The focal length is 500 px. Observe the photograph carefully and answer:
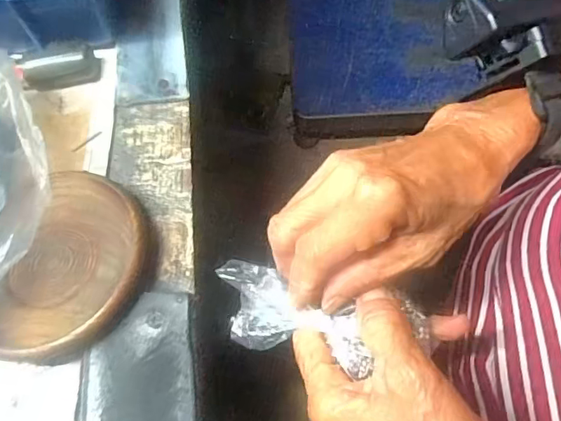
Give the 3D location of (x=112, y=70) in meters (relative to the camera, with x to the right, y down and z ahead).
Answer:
(-0.122, -0.101, 0.352)

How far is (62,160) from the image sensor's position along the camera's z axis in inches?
12.83

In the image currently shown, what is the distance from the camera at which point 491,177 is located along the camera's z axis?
228 mm

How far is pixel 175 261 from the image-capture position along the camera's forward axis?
0.296 metres

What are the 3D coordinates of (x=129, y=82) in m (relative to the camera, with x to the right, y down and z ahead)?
(-0.108, -0.091, 0.348)

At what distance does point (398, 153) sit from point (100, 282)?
0.176 m

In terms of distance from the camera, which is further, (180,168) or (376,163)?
(180,168)

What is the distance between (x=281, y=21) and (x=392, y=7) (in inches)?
9.44

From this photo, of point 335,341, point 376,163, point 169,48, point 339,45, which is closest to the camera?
point 376,163

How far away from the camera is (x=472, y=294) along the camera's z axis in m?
0.337

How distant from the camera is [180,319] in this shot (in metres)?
0.271

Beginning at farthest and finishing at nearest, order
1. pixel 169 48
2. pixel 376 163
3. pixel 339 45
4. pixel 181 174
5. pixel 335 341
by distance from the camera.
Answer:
pixel 339 45 → pixel 169 48 → pixel 181 174 → pixel 335 341 → pixel 376 163

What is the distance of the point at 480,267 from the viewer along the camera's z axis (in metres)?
0.338

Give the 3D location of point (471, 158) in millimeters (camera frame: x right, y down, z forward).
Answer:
(87, -24, 231)

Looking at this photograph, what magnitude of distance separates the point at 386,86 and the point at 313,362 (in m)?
0.888

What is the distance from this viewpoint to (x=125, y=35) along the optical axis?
1.183ft

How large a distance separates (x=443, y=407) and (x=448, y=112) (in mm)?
143

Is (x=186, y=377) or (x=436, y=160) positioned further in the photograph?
(x=186, y=377)

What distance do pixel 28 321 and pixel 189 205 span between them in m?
0.114

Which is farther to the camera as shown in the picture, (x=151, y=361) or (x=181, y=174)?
(x=181, y=174)

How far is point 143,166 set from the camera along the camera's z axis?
0.327 meters

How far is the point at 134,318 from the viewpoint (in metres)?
0.270

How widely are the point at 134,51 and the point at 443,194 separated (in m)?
0.252
